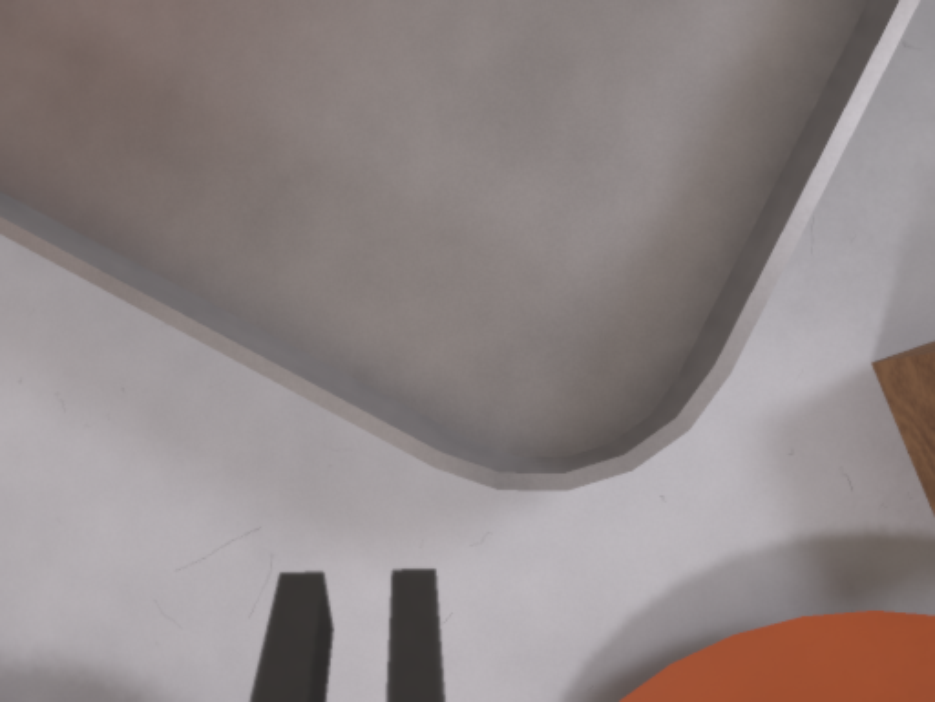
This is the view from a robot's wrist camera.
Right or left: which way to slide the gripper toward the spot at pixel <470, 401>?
right
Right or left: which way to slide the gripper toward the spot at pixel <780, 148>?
right
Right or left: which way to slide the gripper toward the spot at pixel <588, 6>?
right
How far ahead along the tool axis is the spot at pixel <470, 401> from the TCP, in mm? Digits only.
95
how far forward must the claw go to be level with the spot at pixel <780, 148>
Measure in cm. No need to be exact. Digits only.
13
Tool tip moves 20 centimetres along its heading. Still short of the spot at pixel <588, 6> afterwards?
no
